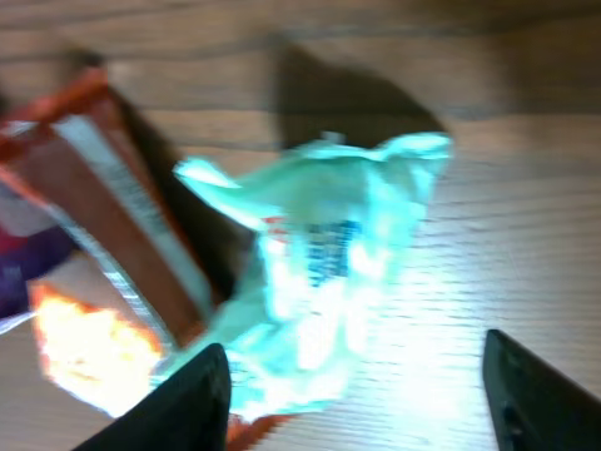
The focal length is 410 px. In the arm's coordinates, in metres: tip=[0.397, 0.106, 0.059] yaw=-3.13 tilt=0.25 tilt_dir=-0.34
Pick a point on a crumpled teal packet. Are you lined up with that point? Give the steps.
Crumpled teal packet: pixel (324, 268)
Spot straight below the gripper: (371, 294)
Error right in the image ≈ -0.014 m
Error up in the image ≈ 0.010 m
Image right, in the arm's axes = (cos(yaw), sin(yaw)) = (cos(-3.13), sin(-3.13)) = (-1.000, -0.012)
Image up, in the arm's axes = (-sin(yaw), cos(yaw)) = (0.012, -1.000)
Move = error right · image right + error up · image up = -0.014 · (-1.000, -0.012) + 0.010 · (0.012, -1.000) = (0.014, -0.010) m
New position = tip + move = (0.397, 0.106) + (0.014, -0.010) = (0.411, 0.096) m
Distance to move = √(0.014² + (-0.010)²) = 0.017 m
Lined up (within 0.02 m)? 0.017 < 0.02, so yes
